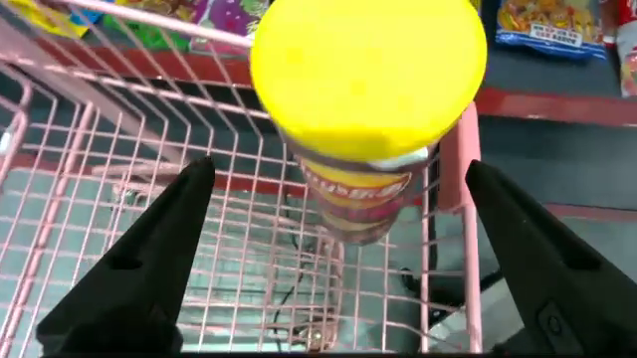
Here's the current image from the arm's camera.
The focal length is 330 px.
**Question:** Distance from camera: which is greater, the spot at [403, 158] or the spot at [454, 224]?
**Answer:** the spot at [454, 224]

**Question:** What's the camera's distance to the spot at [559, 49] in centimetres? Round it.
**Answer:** about 45 cm

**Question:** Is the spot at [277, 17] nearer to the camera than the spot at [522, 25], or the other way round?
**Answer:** the spot at [277, 17]

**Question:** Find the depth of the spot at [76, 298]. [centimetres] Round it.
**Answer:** about 7 cm

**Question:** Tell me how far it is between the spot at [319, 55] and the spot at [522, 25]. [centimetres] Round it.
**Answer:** about 48 cm

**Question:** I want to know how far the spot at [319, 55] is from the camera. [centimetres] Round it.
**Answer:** about 10 cm

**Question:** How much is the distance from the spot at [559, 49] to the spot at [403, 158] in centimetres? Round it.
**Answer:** about 50 cm

